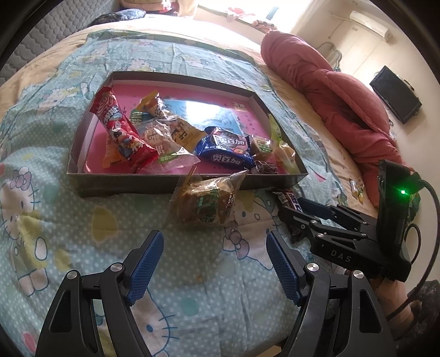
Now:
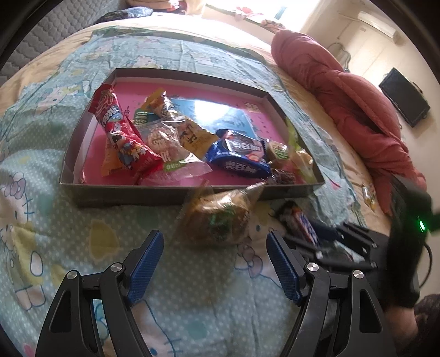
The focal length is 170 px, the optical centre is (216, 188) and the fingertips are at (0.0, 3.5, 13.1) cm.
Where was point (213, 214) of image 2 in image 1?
[200, 196]
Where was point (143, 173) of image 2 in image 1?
[140, 164]
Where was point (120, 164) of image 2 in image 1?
[119, 157]
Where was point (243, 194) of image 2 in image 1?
[227, 180]
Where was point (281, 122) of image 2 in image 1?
[266, 119]
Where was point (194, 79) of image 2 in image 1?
[185, 81]
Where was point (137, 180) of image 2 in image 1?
[135, 170]
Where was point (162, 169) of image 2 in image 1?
[157, 160]
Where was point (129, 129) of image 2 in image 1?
[128, 126]
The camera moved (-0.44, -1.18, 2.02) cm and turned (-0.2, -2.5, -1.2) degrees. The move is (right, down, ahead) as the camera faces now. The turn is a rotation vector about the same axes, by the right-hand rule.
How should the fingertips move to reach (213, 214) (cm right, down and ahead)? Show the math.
Same point in image 1: (200, 196)
Lens distortion: small
Corrected for the turn = (200, 196) rotated by (0.2, 2.5, 1.2) degrees = (207, 195)
Parallax in y = 195 − 214 = -19 px
Pixels from centre = 195 − 188 = 7 px
Depth = (focal length × move down − pixels from centre × move ahead) ÷ parallax = (170 × (-1.18) − 7 × 2.02) ÷ (-19) = (-200.6 − 14.14) ÷ (-19) = -214.74 ÷ (-19) = 11.3 cm
Right of the camera = (x − centre x) × depth ÷ focal length = (213 − 216) × 11.3 ÷ 170 = -0.2 cm
Down from the camera = (y − centre y) × depth ÷ focal length = (214 − 188) × 11.3 ÷ 170 = 1.7 cm
Offset = (right, down, depth) − fingertips = (-0.2, 1.7, 11.3) − (0.0, 3.5, 13.1) = (-0.2, -1.8, -1.8) cm
Between the fingers? no
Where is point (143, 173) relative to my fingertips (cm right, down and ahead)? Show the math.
Same point in image 1: (140, 164)
Lens distortion: too large to triangulate
Depth ≈ 12.1 cm
Right of the camera ≈ -5.6 cm
Down from the camera ≈ -1.1 cm
Offset = (right, down, depth) − fingertips = (-5.6, -1.1, 12.1) − (0.0, 3.5, 13.1) = (-5.6, -4.6, -1.0) cm
Between the fingers? no
